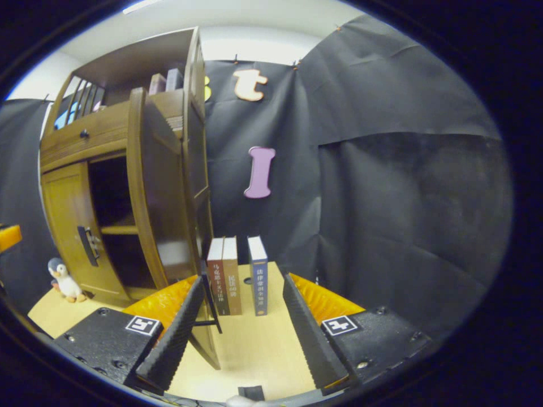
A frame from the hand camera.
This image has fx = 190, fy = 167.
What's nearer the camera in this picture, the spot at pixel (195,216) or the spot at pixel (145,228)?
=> The spot at pixel (145,228).
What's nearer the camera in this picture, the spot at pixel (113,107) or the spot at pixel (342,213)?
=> The spot at pixel (113,107).
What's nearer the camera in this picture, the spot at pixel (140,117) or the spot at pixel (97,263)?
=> The spot at pixel (140,117).
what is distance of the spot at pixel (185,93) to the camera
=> 12.2 inches.
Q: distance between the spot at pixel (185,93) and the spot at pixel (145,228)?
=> 15.4 inches.
